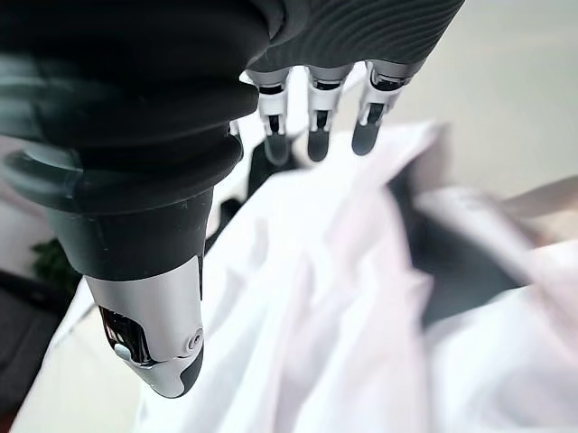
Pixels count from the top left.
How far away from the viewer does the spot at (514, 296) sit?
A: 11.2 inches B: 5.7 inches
B: 5.7 inches
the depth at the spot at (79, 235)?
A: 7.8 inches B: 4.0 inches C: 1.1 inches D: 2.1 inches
D: 2.1 inches
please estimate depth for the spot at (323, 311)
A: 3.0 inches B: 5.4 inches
B: 5.4 inches
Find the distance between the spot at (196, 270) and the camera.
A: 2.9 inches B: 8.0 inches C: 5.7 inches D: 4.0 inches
A: 2.9 inches
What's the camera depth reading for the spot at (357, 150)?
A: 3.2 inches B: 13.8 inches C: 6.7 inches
C: 6.7 inches
